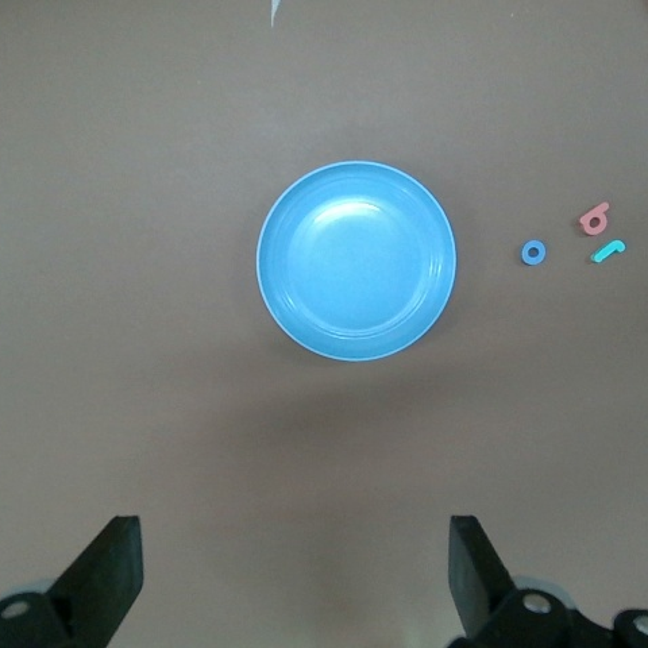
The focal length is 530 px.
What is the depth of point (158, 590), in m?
0.62
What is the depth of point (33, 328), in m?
0.55
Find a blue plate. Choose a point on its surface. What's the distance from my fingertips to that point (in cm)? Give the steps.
Where the fingertips would meet: at (296, 527), depth ≈ 16.4 cm
Blue plate: at (357, 257), depth ≈ 53.5 cm
Forward = object depth - fingertip depth = 53.5 - 16.4 = 37.1 cm
Right of the fingertips ≈ 3.8 cm
Down from the fingertips ≈ -13.7 cm
Straight-line distance = sqrt(forward^2 + right^2 + down^2) = sqrt(37.1^2 + 3.8^2 + (-13.7)^2) = 39.7 cm
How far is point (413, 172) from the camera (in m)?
0.52
